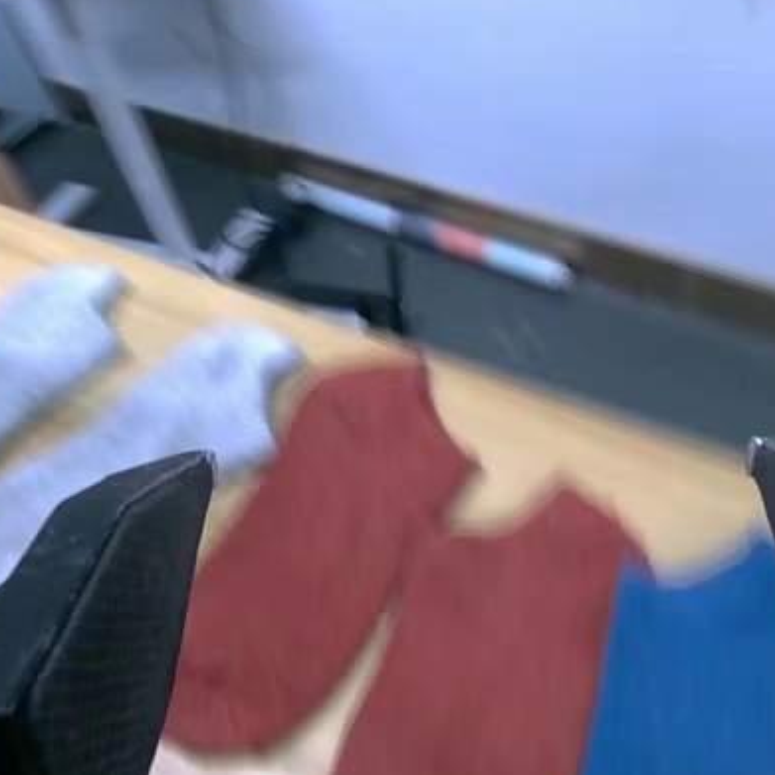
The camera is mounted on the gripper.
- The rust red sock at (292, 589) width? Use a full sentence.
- The rust red sock at (292, 589) is approximately 7.0 centimetres in width.
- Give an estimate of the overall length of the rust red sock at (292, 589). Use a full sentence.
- Based on the photo, the length of the rust red sock at (292, 589) is estimated at 18.0 centimetres.
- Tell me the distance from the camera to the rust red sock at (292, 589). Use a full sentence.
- The scene depth at the rust red sock at (292, 589) is 29.4 centimetres.
